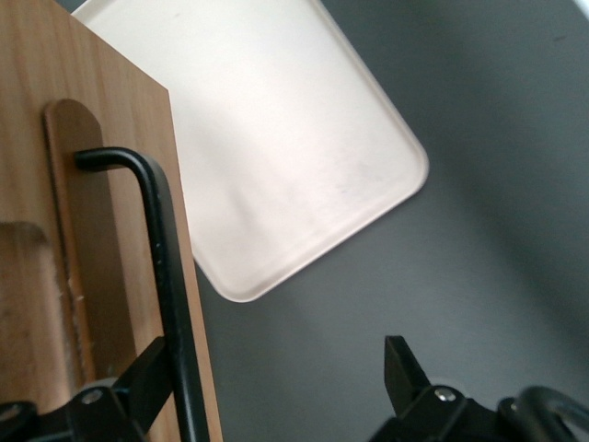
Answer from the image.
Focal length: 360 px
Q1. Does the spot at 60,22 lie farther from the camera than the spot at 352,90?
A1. no

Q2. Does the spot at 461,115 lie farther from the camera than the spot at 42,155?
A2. yes

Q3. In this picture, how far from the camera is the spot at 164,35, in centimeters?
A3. 40.1

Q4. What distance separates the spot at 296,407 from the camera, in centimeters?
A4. 41.3

